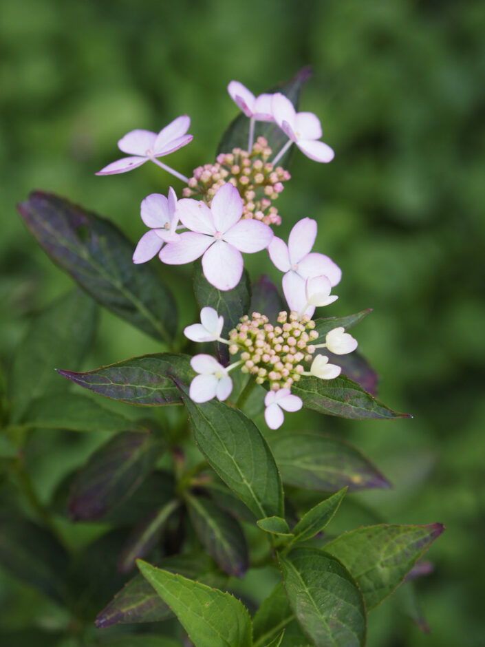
**Range to the flower bud cluster at (243,179) in mm? Answer in JSON.**
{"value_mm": 212}

**the depth at the pink sterile floret at (149,145) in mm? Answer in JSON.**
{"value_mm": 220}

**Estimate, in the real 3D scene, the distance from the white sterile floret at (209,380) to the four-petaled flower at (217,237). Use mm. Answer in JSON.**
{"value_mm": 31}

